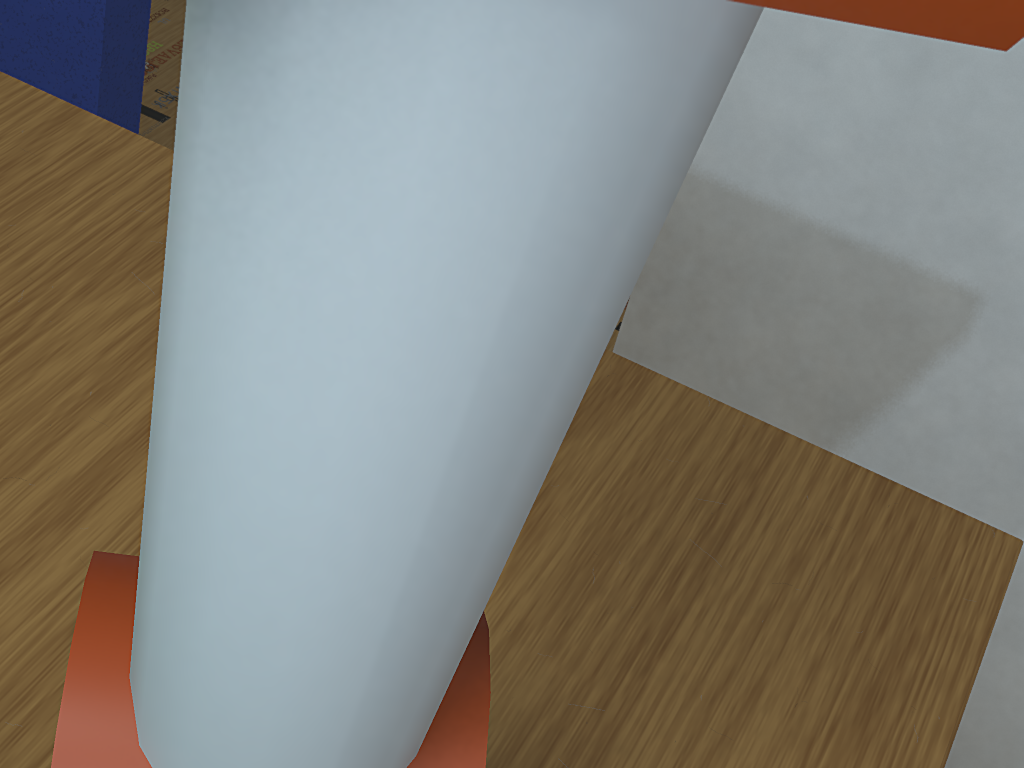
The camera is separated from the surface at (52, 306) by 845mm.
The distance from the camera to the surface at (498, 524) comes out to 295mm.
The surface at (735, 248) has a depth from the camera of 1436mm.
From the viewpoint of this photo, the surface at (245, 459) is 272mm away.
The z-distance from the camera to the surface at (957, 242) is 1351mm.
